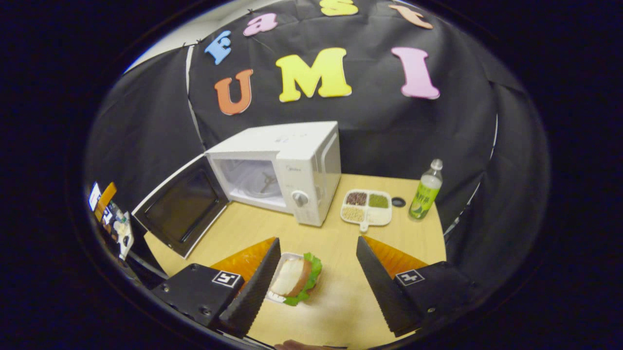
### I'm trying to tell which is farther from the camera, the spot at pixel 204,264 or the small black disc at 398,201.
small black disc at 398,201

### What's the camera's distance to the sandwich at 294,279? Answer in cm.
18.9

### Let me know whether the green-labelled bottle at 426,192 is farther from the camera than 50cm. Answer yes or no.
No.

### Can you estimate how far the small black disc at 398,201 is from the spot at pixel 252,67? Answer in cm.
94.5

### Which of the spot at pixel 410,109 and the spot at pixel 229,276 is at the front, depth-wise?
spot at pixel 229,276

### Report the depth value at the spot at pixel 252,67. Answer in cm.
54.9

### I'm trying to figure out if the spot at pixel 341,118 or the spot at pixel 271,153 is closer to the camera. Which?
spot at pixel 271,153

